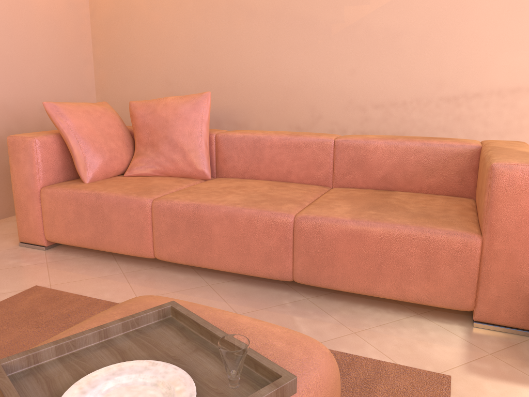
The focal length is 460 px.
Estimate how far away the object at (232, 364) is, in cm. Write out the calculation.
Endpoints: (242, 335), (229, 386)
True span ≈ 10.1 cm
Span in pixels = √((242 − 229)² + (386 − 335)²) = 53 px
Depth = focal length × true span ÷ span in pixels = 460 × 10.1 ÷ 53 = 87.7 cm
